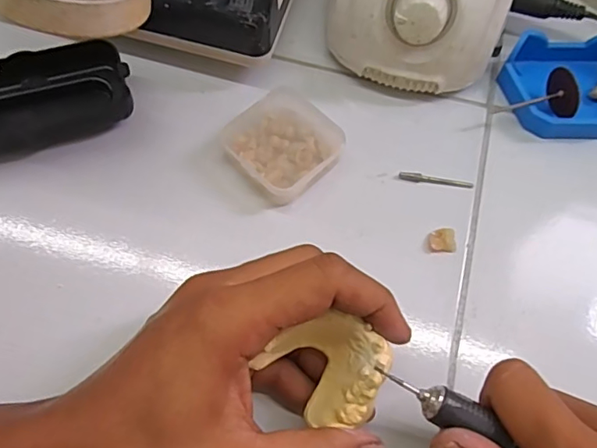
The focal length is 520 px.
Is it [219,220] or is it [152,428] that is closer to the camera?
[152,428]

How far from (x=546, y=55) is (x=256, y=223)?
0.703ft

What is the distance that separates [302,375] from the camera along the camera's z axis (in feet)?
0.813

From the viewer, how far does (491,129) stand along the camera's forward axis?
326mm

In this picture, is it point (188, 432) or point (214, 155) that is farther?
point (214, 155)

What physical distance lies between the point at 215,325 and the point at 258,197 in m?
0.120

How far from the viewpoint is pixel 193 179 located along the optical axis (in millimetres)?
307

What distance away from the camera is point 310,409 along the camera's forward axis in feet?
0.773

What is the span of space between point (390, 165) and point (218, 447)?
189 mm

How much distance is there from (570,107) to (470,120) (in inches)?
2.19

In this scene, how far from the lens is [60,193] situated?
300 mm

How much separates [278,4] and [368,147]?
0.319 ft

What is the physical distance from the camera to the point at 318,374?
0.245 m

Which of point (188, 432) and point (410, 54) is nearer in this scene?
point (188, 432)

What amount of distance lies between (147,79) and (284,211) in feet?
0.395

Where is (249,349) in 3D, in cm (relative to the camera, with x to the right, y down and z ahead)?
(-1.9, 4.8, 20.0)

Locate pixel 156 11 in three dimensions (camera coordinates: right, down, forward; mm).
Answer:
(-79, -118, 292)

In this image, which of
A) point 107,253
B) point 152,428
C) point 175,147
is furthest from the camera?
point 175,147

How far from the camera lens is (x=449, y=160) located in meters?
0.315

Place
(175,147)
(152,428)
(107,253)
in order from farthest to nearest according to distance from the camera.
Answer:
(175,147)
(107,253)
(152,428)

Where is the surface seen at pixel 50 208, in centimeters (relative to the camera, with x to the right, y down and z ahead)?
(-14.1, -0.9, 29.8)

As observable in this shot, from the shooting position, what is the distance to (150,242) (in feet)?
0.956

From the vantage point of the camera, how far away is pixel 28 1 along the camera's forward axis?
0.192 meters
